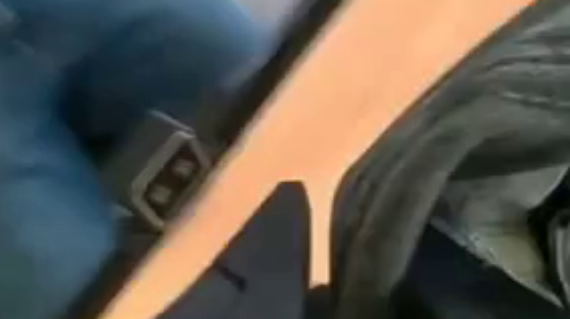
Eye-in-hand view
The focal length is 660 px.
1. Distance of the point at (413, 200) from camera < 14 cm? Format: JSON
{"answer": true}
2. Tell me the distance from the camera to the point at (441, 176). (in centimetres) Format: JSON
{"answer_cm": 8.6}
3. Judge whether the point at (544, 154) lies more than 16 cm away from the camera. Format: JSON
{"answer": false}
4. In this image, is the point at (469, 45) over 74 cm away from the camera? Format: JSON
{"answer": false}
